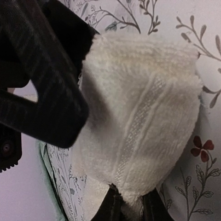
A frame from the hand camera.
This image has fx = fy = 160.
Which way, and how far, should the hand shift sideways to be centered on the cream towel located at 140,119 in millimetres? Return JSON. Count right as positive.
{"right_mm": 3}
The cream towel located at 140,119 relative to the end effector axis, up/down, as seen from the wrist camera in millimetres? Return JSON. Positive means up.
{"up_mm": 55}
